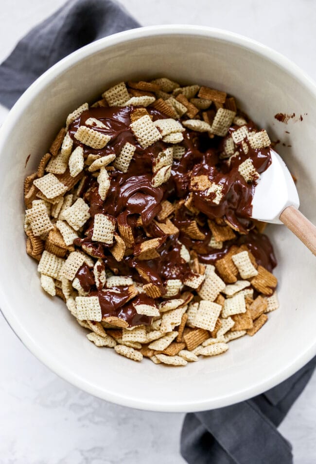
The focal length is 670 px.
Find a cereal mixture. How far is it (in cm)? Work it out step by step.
Pixel: (154, 221)
Opposite edges: (129, 81), (180, 365)
Span in the image = √((180 - 129)² + (365 - 81)²) = 289 px
Actual span ≈ 23.0 cm
Distance = focal length · actual span / span in the image = 670 · 23.0 / 289 = 53.3 cm
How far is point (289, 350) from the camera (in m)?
0.511
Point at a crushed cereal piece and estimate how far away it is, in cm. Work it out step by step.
Pixel: (92, 137)
Opposite edges: (76, 132), (107, 142)
Span in the image = √((107 - 76)² + (142 - 132)²) = 33 px
Actual span ≈ 2.5 cm
Distance = focal length · actual span / span in the image = 670 · 2.5 / 33 = 50.8 cm
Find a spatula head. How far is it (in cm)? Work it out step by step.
Pixel: (274, 191)
Opposite edges: (267, 222), (281, 157)
Span in the image = √((281 - 267)² + (222 - 157)²) = 66 px
Actual span ≈ 5.2 cm
Distance = focal length · actual span / span in the image = 670 · 5.2 / 66 = 52.8 cm
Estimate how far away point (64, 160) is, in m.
0.524
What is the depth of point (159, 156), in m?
0.528
